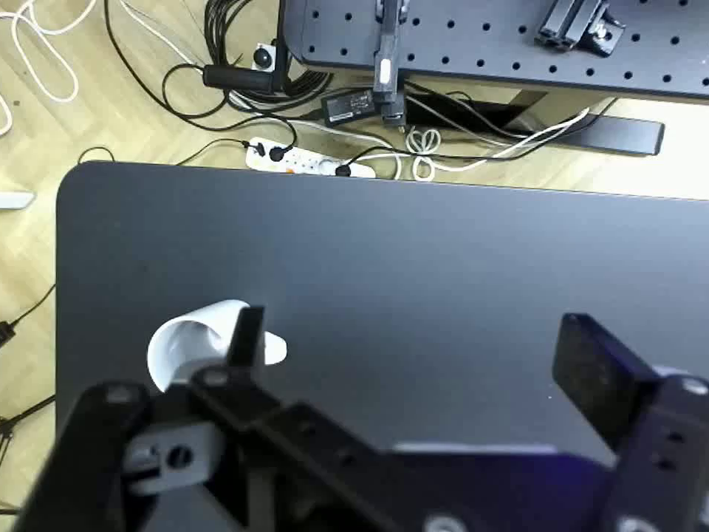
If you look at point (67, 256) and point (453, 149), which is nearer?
point (67, 256)

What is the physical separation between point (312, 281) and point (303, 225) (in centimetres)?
6.4

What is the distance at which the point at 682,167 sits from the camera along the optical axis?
1.543m

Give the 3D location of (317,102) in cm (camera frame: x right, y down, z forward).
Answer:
(-11.9, -52.3, 172.9)

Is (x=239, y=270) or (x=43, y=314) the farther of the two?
(x=43, y=314)

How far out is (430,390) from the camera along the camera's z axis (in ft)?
1.981

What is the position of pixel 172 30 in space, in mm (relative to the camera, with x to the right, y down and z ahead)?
(-604, -780, 1758)

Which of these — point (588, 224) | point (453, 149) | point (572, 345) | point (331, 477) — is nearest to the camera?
point (331, 477)

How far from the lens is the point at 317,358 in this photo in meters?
0.614

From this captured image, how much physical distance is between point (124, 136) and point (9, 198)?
0.450 m

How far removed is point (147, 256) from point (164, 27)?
1.425 meters

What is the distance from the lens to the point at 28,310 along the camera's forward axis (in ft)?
6.110

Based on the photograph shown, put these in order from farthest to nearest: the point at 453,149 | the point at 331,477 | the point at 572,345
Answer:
the point at 453,149, the point at 572,345, the point at 331,477

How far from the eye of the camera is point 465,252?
1.926ft

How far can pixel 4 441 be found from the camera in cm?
185.3

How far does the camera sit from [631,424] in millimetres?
126

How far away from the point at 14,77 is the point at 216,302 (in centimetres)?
172.3

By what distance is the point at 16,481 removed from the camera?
188.1 centimetres

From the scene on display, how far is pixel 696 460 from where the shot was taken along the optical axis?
9.0cm

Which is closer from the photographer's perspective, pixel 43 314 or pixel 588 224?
pixel 588 224

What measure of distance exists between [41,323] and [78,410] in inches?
80.68

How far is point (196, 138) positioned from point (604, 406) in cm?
181.9

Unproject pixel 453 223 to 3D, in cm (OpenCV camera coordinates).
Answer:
(10.4, -4.5, 58.6)
